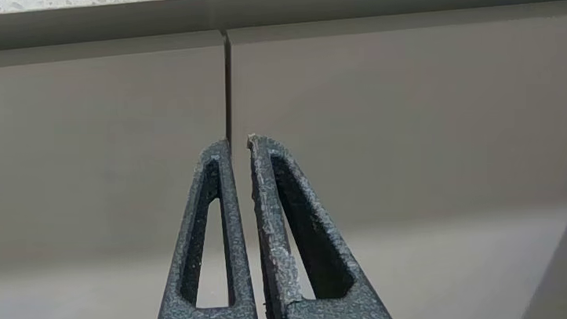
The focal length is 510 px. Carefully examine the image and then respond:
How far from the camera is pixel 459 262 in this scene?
41.3 cm

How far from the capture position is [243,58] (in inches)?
9.85

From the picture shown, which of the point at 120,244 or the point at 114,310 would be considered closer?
the point at 120,244

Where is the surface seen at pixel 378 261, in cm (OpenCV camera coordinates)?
(6.7, 7.5, 38.5)

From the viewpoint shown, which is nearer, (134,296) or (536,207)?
(134,296)

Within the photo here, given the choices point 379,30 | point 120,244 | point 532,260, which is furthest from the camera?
point 532,260

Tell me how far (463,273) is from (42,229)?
0.318 metres

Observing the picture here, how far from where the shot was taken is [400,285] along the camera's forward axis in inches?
16.31

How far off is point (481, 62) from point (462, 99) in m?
0.023

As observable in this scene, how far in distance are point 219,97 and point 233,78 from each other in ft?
0.041

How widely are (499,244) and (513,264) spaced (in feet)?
0.115

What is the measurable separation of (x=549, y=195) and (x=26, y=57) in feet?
1.150

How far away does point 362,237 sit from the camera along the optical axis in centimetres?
36.3

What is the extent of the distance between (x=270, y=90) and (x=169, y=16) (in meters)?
0.071

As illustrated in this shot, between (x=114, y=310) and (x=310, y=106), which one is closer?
(x=310, y=106)

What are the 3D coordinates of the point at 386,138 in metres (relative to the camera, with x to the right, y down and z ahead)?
(0.058, -0.012, 0.309)

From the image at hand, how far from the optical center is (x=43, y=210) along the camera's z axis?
27.6 centimetres

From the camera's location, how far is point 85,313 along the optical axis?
0.345 meters

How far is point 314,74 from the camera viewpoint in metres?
0.267

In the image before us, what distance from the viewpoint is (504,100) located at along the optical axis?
0.314 m

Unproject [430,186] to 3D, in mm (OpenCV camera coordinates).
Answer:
(93, 18, 347)

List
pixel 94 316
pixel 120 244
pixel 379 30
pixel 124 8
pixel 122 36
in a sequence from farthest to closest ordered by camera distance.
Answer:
pixel 94 316, pixel 120 244, pixel 379 30, pixel 122 36, pixel 124 8

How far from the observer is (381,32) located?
26.4cm
